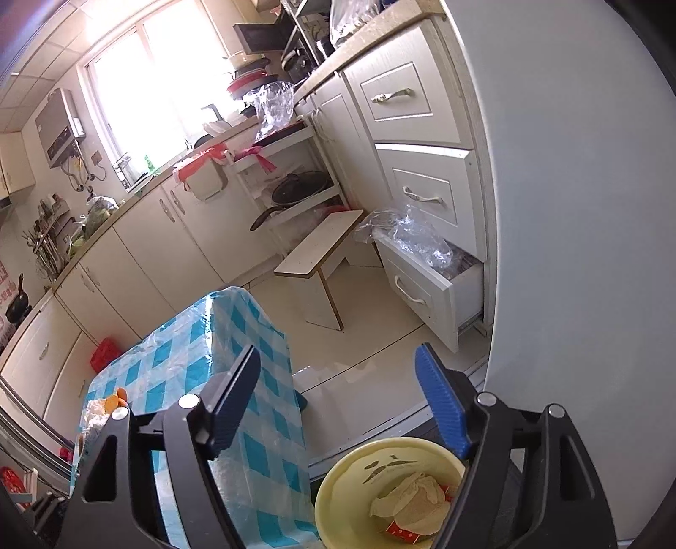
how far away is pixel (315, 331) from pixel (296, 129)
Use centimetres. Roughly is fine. around 79 cm
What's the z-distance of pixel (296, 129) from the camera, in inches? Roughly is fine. around 35 in
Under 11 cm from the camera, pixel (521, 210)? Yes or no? no
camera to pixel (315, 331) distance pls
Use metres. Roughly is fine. around 0.94 m
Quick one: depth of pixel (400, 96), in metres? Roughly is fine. around 0.38 m
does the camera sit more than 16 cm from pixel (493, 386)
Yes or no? yes
